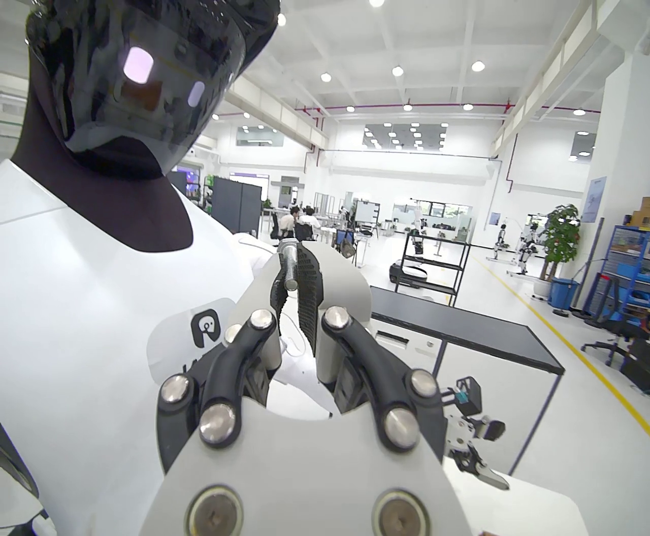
Prompt: Find out if the spot at pixel x=280, y=192 is farther than 4.4 m from the camera
Response: Yes.

Prompt: Which is nearest the camera out of the spot at pixel x=175, y=318 and the spot at pixel x=294, y=358? Answer in a sentence.
Response: Between the spot at pixel x=175, y=318 and the spot at pixel x=294, y=358, the one closer to the camera is the spot at pixel x=175, y=318.

Prompt: Checking: how far is the spot at pixel x=305, y=35 from the spot at pixel x=294, y=358? In metres, please. Answer in a sentence.
Response: Taking depth into account, the spot at pixel x=305, y=35 and the spot at pixel x=294, y=358 are 5.73 m apart.

Prompt: Depth check: is the spot at pixel x=412, y=205 in front of the spot at pixel x=122, y=104 from the camera's point of view?
Response: No.

Prompt: Along the viewing direction, how far away is the spot at pixel x=276, y=188? In metres, please. Answer in a sentence.
Response: The spot at pixel x=276, y=188 lies at roughly 6.98 m from the camera.

